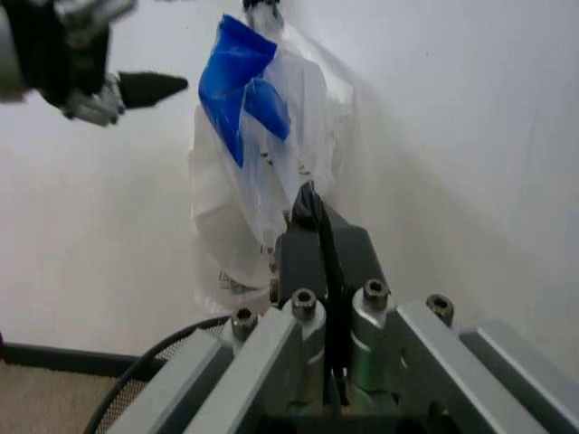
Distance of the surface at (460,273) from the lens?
About 48.3 cm
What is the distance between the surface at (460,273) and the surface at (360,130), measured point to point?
About 24.5 cm
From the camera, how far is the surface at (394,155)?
About 46.1 cm
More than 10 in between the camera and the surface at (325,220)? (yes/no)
No
